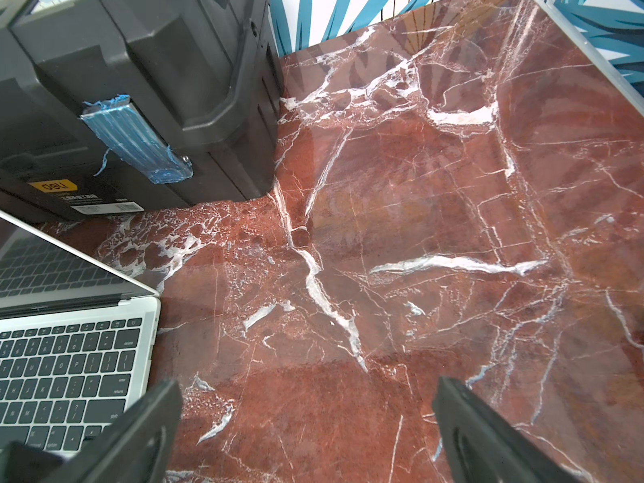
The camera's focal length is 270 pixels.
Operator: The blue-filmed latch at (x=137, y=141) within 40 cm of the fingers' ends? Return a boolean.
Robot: True
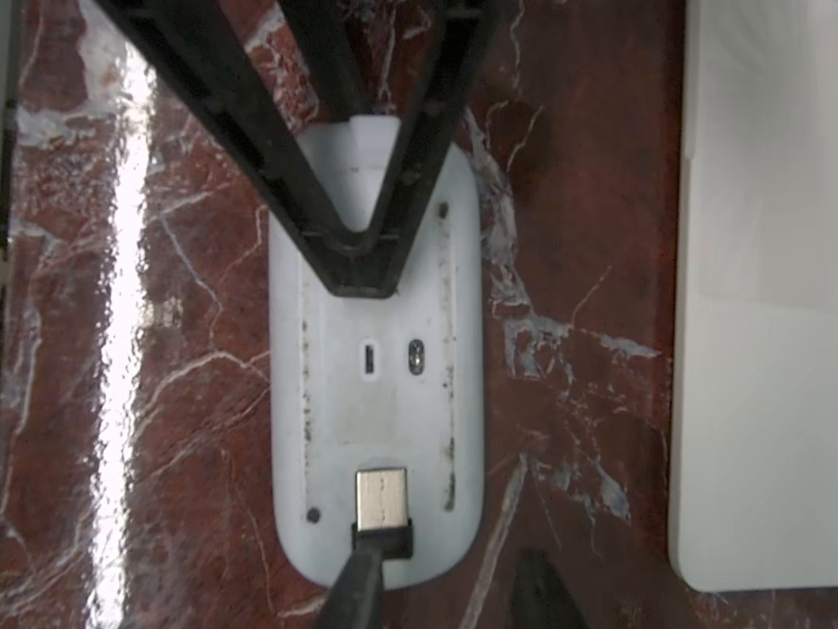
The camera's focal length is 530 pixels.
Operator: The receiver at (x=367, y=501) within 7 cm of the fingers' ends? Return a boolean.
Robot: True
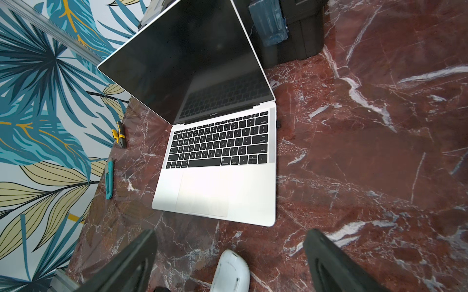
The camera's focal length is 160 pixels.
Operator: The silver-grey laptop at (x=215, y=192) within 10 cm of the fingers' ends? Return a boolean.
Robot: False
